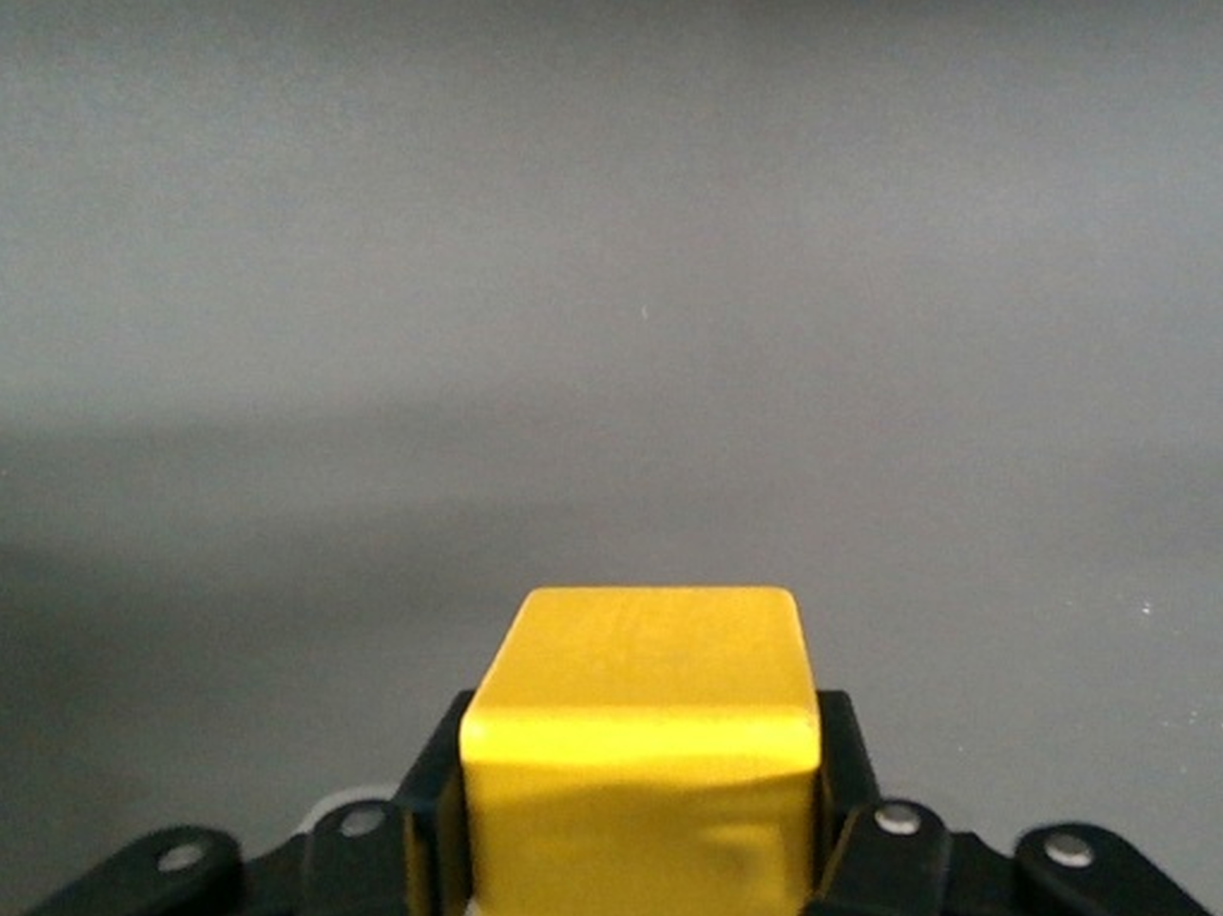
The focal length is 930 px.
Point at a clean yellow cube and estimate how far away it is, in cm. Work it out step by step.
Position in the image: (643, 725)
Edge pixels: (466, 791), (814, 791)
Size in the image = 814 - 466 = 348 px
Physical size: about 4.9 cm
Depth = focal length * physical size / size in the image = 930 * 4.9 / 348 = 13.1 cm
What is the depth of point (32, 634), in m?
0.502
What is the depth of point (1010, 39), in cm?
42.9
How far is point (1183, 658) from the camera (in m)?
0.505
